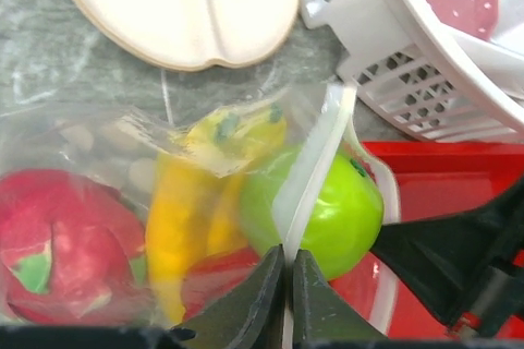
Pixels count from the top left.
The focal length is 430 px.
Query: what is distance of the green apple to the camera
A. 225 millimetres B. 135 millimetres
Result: A. 225 millimetres
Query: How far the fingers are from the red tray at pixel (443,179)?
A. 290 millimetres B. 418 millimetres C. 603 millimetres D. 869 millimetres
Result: B. 418 millimetres
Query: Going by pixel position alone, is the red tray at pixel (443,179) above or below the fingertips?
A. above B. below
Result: A. above
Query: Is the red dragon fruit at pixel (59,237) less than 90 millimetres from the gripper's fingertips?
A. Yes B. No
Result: B. No
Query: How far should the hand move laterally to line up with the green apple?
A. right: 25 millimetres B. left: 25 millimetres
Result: A. right: 25 millimetres
